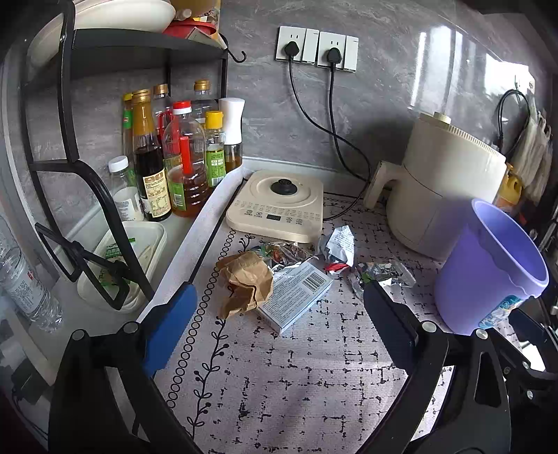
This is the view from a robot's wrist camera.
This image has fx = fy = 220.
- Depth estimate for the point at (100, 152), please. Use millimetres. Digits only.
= 284
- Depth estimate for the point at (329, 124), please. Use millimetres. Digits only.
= 451
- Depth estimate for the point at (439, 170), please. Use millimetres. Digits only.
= 272
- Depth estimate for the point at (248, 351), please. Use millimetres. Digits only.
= 212
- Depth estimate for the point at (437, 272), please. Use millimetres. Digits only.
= 328
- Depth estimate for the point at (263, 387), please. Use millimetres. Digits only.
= 179
